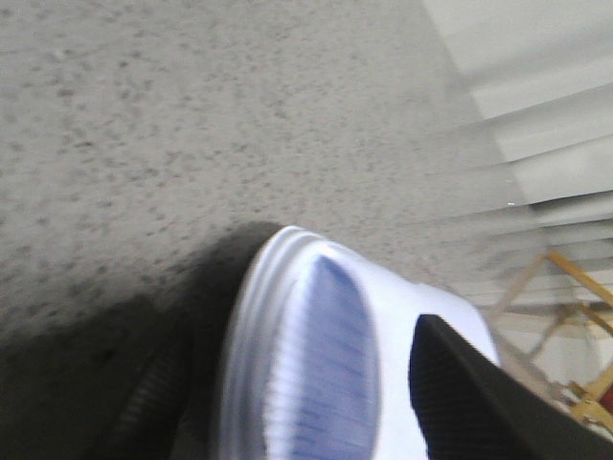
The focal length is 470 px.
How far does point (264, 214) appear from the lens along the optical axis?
0.18 m

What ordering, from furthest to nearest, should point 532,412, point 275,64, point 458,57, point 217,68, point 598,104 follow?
point 598,104
point 458,57
point 275,64
point 217,68
point 532,412

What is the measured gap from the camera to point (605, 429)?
73.0 centimetres

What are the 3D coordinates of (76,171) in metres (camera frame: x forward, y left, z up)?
(0.119, 0.058, 0.010)

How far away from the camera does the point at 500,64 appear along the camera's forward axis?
0.53m

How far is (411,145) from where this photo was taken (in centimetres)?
34.3

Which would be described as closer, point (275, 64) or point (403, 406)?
point (403, 406)

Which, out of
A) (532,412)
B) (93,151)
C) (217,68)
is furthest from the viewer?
(217,68)

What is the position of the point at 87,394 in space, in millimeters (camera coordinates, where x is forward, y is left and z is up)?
(75, 35, -29)

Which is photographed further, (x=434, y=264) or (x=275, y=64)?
(x=434, y=264)

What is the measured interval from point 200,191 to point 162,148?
0.74 inches

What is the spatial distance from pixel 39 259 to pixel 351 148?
176 millimetres

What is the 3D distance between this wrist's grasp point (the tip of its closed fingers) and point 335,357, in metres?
0.04

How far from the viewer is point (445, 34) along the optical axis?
47.4cm

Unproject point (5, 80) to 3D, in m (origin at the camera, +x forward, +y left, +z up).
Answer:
(0.108, 0.068, 0.029)

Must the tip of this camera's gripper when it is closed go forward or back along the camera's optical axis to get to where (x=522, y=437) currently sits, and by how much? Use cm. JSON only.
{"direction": "back", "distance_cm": 4.9}

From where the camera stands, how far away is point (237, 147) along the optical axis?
0.17 metres

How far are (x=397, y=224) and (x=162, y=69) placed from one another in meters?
0.19

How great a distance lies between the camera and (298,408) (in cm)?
13.4

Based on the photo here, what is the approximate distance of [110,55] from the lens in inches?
5.24

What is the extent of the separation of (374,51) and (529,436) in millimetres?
276

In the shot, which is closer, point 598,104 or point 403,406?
point 403,406

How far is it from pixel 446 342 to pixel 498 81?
519mm

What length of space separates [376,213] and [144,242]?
0.16 metres

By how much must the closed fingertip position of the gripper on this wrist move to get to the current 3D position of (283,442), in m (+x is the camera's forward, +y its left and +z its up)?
(0.010, 0.006, -0.028)

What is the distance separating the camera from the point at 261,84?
0.634 feet

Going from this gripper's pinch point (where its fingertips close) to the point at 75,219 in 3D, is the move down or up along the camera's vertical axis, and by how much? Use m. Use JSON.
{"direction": "up", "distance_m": 0.031}
